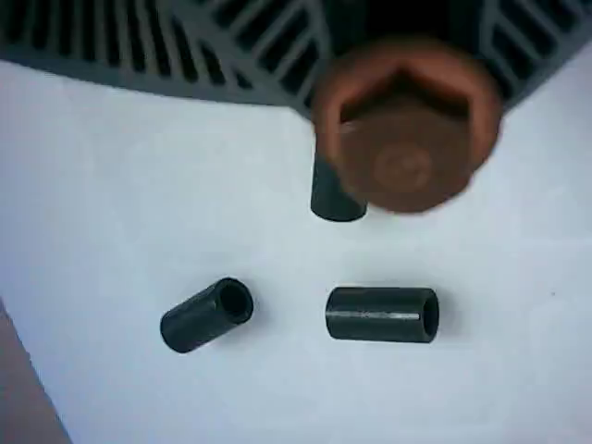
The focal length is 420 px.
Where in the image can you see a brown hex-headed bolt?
(407,139)

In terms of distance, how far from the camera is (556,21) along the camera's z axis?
6.4 cm
